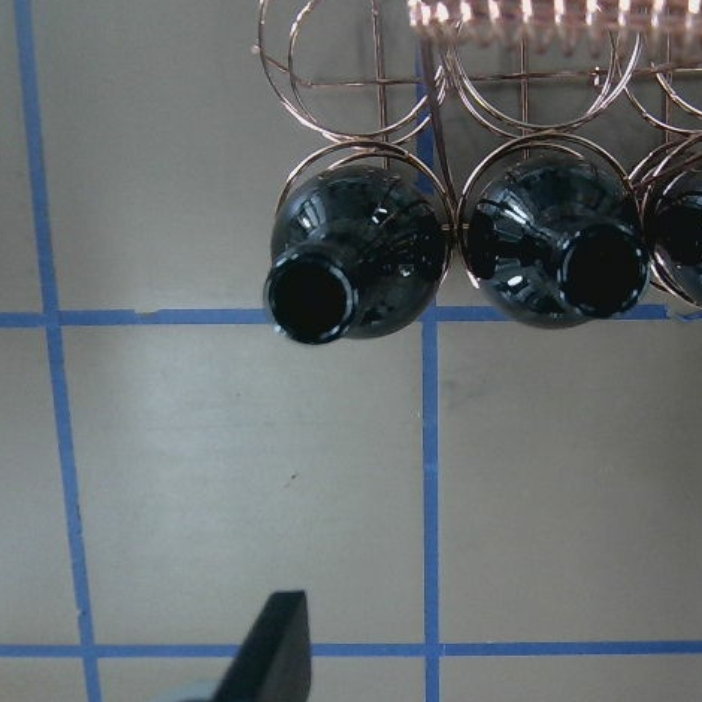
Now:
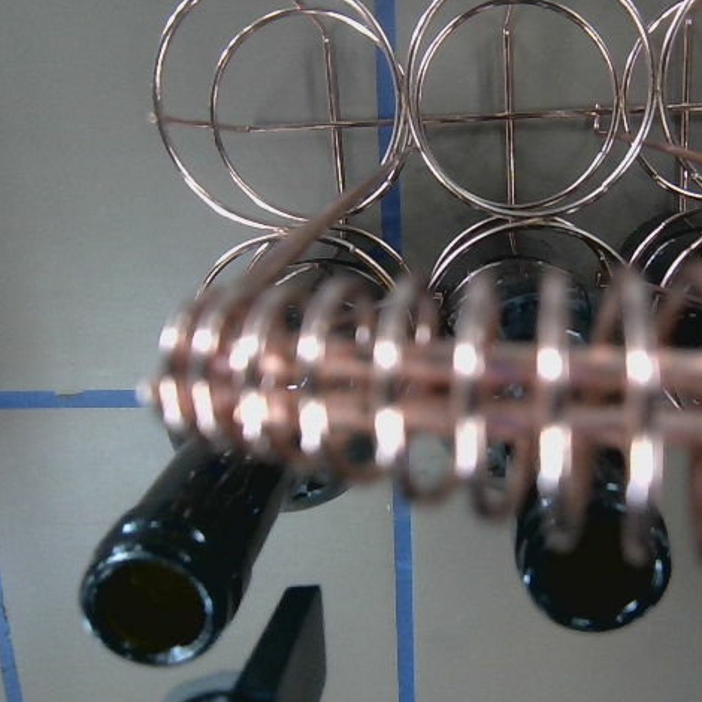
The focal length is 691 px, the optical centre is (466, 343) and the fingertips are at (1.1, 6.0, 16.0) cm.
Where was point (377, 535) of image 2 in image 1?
[408, 439]
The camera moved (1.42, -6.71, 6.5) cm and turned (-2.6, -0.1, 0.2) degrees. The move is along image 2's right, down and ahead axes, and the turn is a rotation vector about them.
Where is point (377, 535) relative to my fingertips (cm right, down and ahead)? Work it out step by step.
Same point in image 1: (408, 439)
Lens distortion: small
With the camera's turn undone = (408, 439) rotated by (2.6, 0.1, -0.2) degrees = (410, 407)
Parallax in y = 407 − 535 = -128 px
Pixels from centre = 407 − 343 = 64 px
Depth = (focal length × move down − pixels from centre × move ahead) ÷ parallax = (691 × (-6.71) − 64 × 6.5) ÷ (-128) = (-4636.61 − 416) ÷ (-128) = -5052.61 ÷ (-128) = 39.5 cm
Right of the camera = (x − centre x) × depth ÷ focal length = (377 − 466) × 39.5 ÷ 691 = -5.1 cm
Down from the camera = (y − centre y) × depth ÷ focal length = (535 − 343) × 39.5 ÷ 691 = 11.0 cm
Offset = (right, down, depth) − fingertips = (-5.1, 11.0, 39.5) − (1.1, 6.0, 16.0) = (-6.2, 5.0, 23.5) cm
Between the fingers? no
